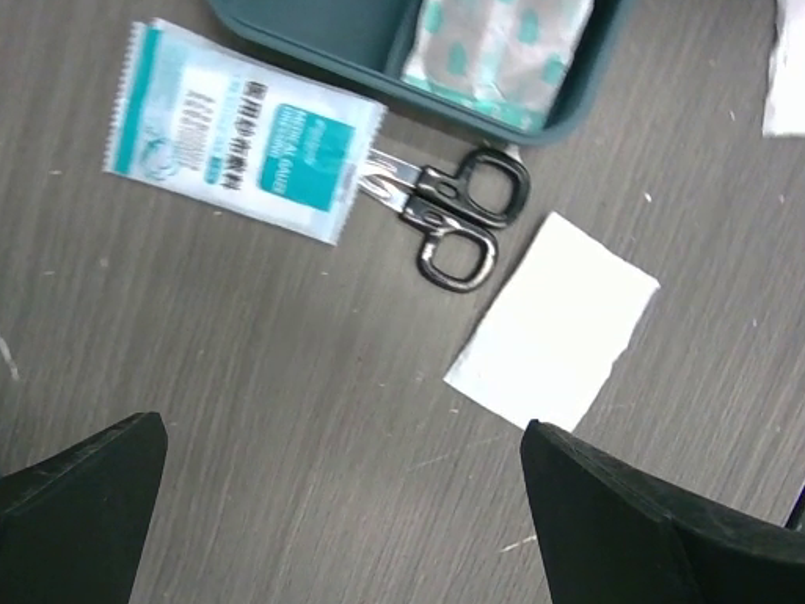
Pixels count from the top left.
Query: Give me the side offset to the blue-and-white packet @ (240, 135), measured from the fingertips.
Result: left 42 millimeters
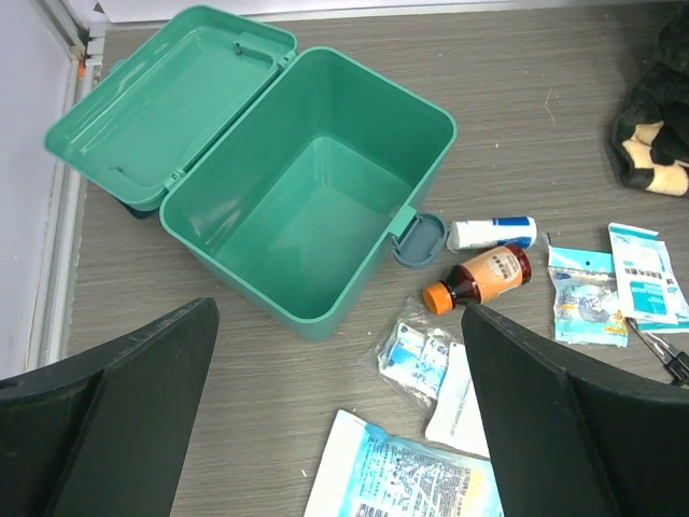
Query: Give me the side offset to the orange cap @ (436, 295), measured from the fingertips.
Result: right 87 millimeters
